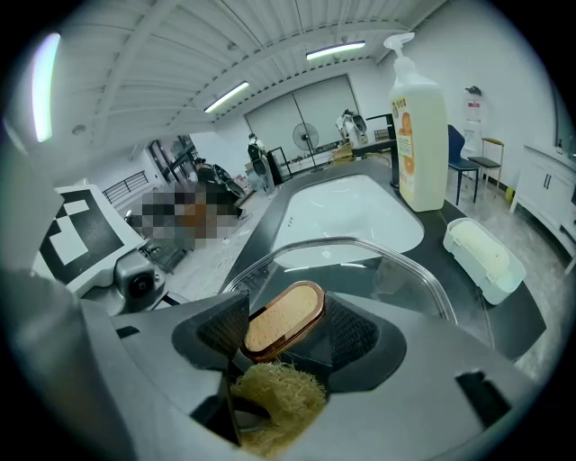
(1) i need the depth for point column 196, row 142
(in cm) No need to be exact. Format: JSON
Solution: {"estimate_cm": 362}
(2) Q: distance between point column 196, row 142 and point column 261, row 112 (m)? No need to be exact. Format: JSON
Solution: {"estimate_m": 2.37}
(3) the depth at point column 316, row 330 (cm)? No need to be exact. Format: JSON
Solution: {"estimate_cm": 13}
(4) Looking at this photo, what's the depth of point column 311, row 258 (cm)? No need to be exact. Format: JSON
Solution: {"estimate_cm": 22}
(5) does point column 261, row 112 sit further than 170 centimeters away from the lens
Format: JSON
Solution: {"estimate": true}
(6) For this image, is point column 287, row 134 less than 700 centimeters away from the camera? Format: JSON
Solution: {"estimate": true}
